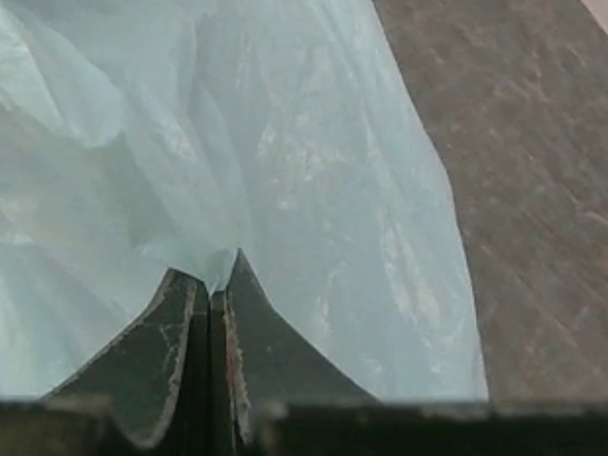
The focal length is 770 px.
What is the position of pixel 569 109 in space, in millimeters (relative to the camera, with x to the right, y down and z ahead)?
(207, -94, 621)

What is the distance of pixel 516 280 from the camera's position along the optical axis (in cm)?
55.2

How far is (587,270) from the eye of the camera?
57.1 cm

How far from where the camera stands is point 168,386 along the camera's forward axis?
0.276 ft

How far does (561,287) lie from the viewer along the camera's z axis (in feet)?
1.840

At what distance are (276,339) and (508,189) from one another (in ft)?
1.647

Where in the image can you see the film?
(91,81)

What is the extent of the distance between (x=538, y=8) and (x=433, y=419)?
0.674m

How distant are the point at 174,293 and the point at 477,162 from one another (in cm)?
48.8

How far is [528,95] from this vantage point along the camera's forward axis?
0.614 meters

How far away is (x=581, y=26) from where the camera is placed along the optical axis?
0.658m

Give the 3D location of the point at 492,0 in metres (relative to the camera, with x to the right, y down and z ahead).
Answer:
(0.155, -0.189, 0.641)

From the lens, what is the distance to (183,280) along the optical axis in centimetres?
12.6

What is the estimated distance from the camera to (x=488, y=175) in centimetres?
57.7
